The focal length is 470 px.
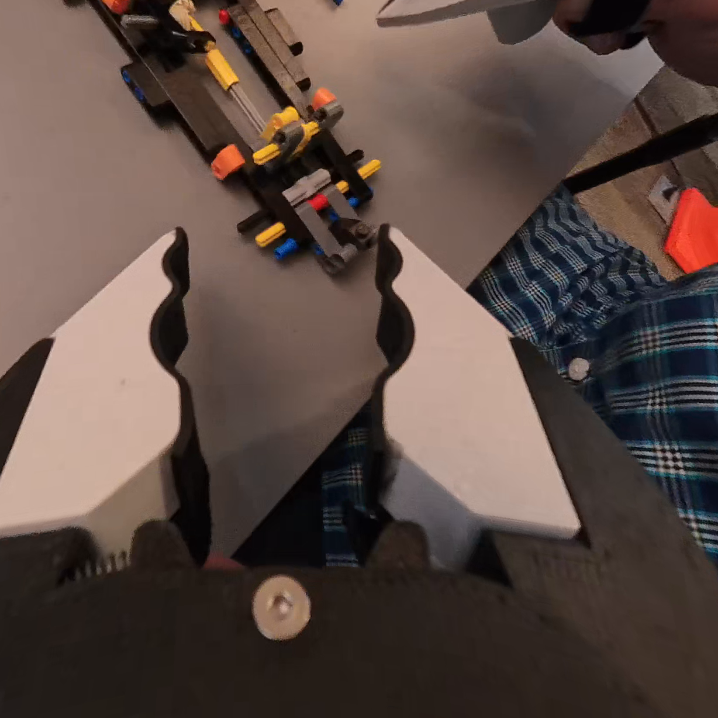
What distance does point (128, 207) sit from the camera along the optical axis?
6.10 inches

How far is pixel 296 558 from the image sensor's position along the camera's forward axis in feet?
0.654

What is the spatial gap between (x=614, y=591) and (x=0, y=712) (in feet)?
0.211

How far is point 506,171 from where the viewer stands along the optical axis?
0.256 meters

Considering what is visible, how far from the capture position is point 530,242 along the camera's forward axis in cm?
32.8

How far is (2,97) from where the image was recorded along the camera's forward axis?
0.133 metres

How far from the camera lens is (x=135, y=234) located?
0.156 m

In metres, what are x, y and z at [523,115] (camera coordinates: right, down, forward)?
(0.093, -0.143, 0.268)

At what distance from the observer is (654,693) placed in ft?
0.191

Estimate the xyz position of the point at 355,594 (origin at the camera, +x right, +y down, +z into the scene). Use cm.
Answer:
(-0.1, 2.4, 5.6)

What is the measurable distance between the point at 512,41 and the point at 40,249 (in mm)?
214

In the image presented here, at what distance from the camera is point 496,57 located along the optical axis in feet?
0.856

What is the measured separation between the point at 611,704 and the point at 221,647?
36mm

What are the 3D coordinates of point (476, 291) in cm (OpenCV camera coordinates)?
(6.9, -4.7, 30.1)

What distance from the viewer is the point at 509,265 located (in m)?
0.307
